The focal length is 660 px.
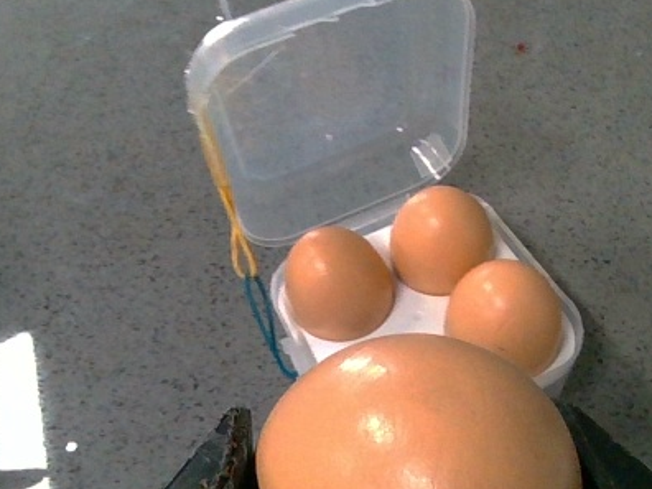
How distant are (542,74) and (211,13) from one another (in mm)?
256

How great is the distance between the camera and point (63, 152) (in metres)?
0.42

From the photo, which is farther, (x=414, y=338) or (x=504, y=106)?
(x=504, y=106)

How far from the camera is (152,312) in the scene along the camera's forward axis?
31.7 centimetres

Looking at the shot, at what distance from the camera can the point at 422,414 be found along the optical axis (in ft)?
0.25

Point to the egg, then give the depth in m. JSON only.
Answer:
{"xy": [415, 486], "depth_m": 0.072}

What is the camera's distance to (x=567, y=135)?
355mm

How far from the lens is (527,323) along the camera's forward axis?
0.716 feet

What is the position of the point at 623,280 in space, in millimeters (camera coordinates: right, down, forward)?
(131, 16, 286)

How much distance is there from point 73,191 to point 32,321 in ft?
0.31

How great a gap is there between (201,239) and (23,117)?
0.637 feet

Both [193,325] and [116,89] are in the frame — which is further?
[116,89]

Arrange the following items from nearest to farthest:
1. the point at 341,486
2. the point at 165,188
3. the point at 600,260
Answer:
the point at 341,486 → the point at 600,260 → the point at 165,188

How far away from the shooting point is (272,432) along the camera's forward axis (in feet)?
0.28

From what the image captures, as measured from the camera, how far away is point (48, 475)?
26.8cm

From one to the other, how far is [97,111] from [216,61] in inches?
10.61

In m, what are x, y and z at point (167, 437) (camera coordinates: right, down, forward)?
(-0.066, 0.080, 0.270)

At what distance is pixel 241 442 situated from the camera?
0.288ft
